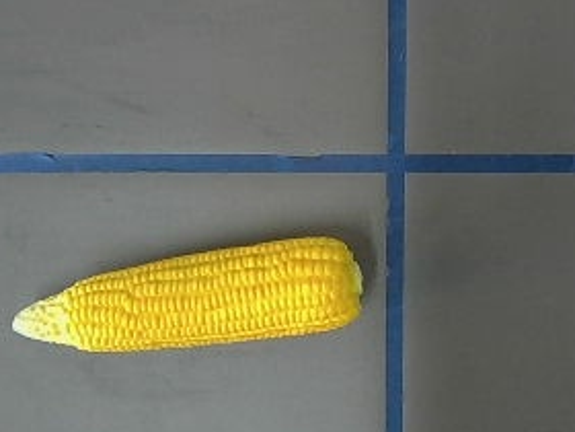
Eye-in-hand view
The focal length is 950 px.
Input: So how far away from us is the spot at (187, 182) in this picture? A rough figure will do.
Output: 21 in
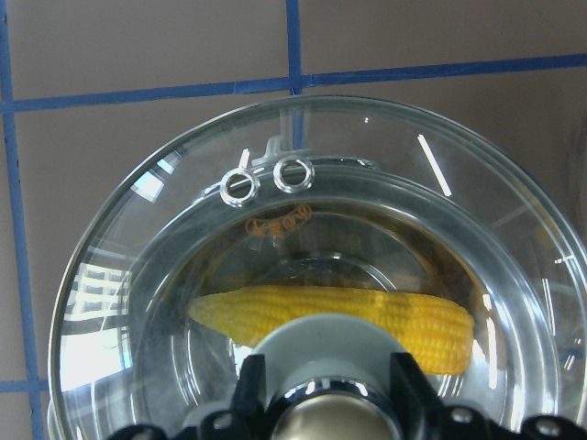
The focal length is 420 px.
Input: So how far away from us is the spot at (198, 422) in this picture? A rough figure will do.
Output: 4 in
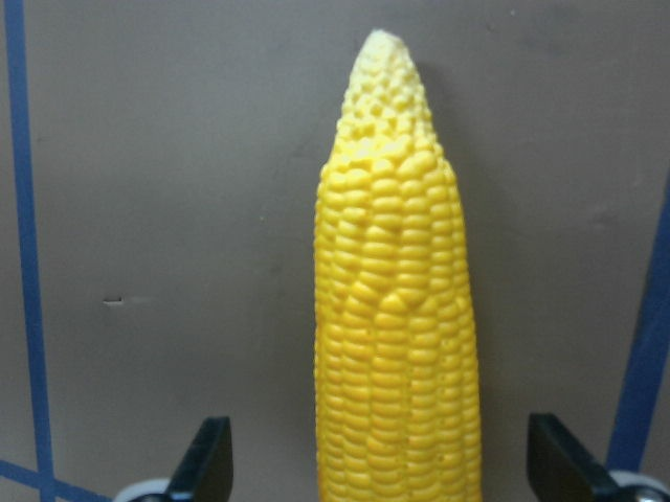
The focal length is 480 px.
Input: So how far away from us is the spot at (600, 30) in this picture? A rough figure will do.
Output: 5 in
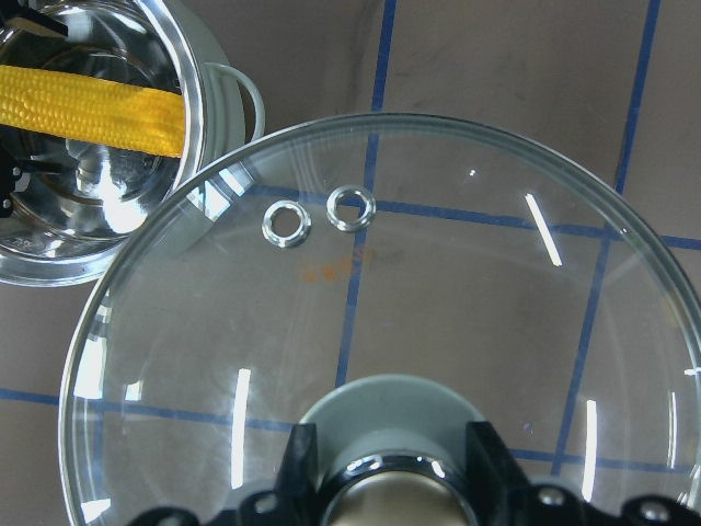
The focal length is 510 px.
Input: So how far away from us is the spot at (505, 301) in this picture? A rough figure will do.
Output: 18 in
